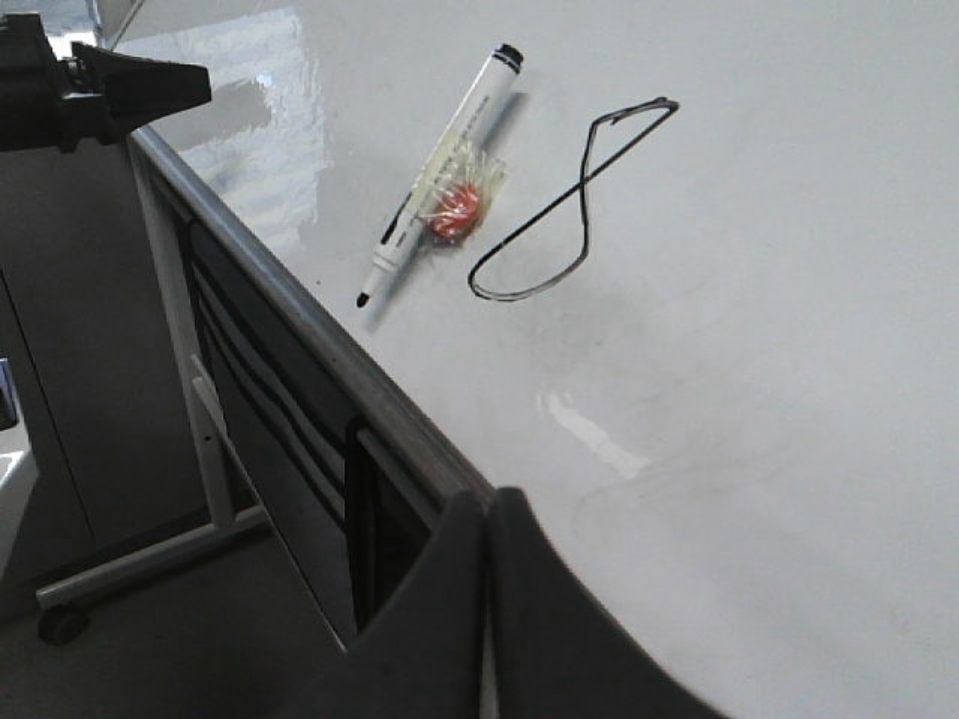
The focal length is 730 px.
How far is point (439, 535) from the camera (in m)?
0.094
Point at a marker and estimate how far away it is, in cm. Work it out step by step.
Pixel: (484, 104)
Endpoints: (360, 306), (516, 50)
Size in pixels = √((516 - 360)² + (306 - 50)²) = 300 px
Actual size ≈ 13.6 cm
Depth = focal length × actual size / size in pixels = 730 × 13.6 / 300 = 33.1 cm
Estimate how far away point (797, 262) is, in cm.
24.1
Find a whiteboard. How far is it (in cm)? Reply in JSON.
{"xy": [721, 415], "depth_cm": 23.9}
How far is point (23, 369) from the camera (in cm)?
98.7
